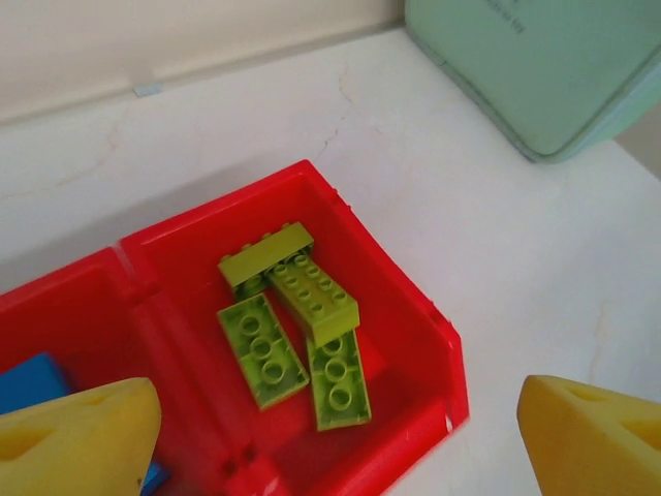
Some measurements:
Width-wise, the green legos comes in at 3.1 cm.
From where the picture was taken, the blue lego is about 18.0 cm away.
